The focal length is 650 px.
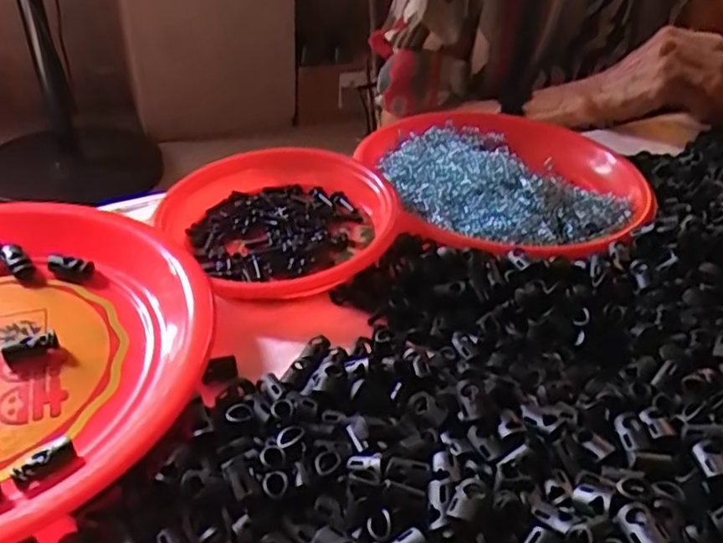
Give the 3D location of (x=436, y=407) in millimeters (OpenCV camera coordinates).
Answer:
(37, 66, 315)

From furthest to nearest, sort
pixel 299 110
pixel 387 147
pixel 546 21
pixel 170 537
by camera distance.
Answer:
pixel 299 110 > pixel 546 21 > pixel 387 147 > pixel 170 537

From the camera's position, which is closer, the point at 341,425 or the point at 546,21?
the point at 341,425

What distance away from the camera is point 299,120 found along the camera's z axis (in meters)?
1.69

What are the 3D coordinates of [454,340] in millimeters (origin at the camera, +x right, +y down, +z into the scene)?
(53, 40, 370)

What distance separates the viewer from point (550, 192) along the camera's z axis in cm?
46.3

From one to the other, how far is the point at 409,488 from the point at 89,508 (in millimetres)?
135

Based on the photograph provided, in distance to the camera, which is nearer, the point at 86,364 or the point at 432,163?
the point at 86,364

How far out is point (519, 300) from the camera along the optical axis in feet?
1.25

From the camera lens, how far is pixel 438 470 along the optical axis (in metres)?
0.28

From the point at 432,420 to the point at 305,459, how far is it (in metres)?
0.06

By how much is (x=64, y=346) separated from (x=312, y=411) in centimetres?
14.6

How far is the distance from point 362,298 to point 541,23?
0.46 meters

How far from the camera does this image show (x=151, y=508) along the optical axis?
10.82 inches

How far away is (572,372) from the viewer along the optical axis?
35.6cm

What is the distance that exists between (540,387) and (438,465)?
0.09 meters

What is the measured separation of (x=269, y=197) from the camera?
47.1 centimetres

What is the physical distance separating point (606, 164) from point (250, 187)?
0.915 feet

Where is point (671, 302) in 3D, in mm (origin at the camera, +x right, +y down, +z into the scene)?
(181, 18, 378)

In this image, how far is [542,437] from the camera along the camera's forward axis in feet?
0.99

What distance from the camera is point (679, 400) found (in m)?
0.33

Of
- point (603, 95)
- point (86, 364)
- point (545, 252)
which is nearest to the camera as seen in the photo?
point (86, 364)

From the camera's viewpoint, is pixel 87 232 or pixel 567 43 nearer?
pixel 87 232
